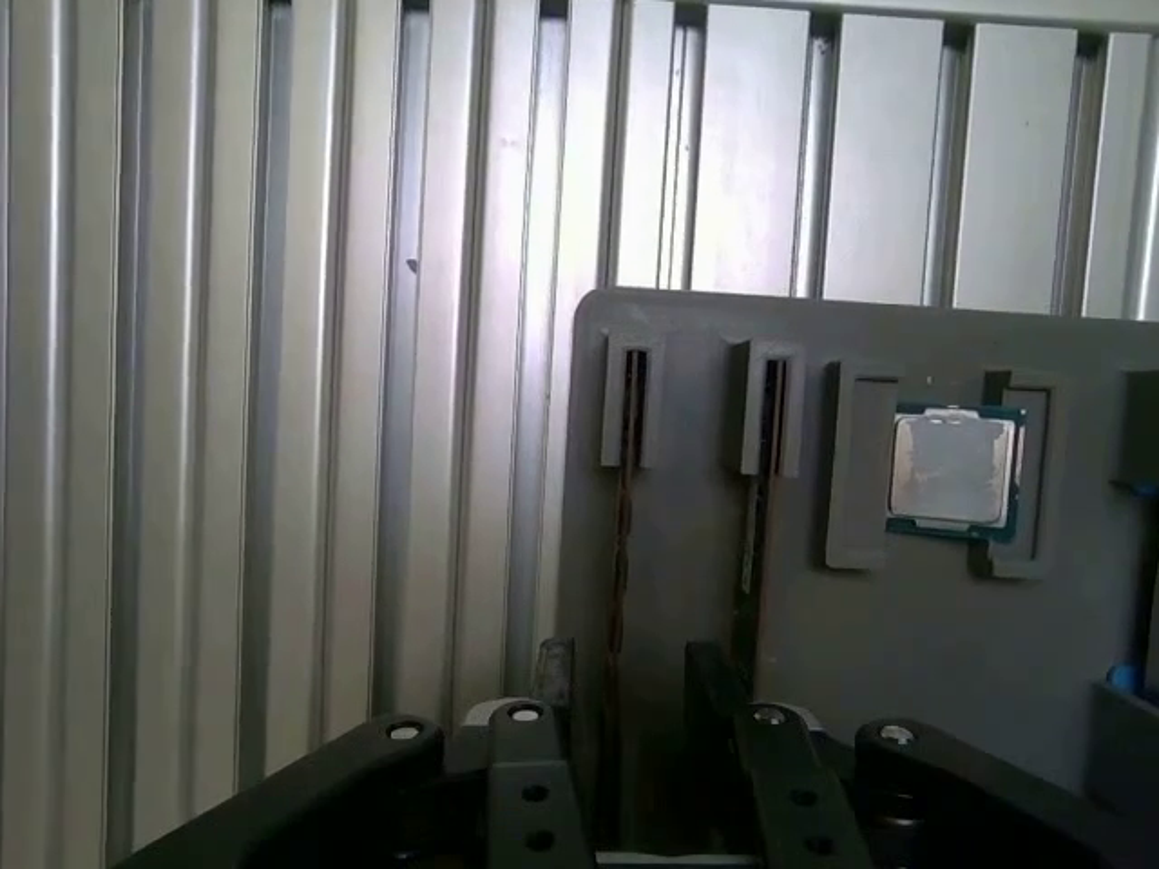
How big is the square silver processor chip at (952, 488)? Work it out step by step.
Physical span ≈ 3.5 cm
Opposite edges: (949, 533), (959, 408)
Span in pixels = √((959 - 949)² + (533 - 408)²) = 125 px
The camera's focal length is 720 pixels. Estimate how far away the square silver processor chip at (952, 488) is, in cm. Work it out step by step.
Distance = focal length × physical span / span in pixels = 720 × 3.5 / 125 = 20.2 cm
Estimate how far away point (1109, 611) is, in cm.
20.7
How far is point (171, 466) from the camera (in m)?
0.210
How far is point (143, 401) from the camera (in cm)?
20.9
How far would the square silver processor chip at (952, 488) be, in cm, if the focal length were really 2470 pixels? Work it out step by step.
Distance = focal length × physical span / span in pixels = 2470 × 3.5 / 125 = 69.2 cm
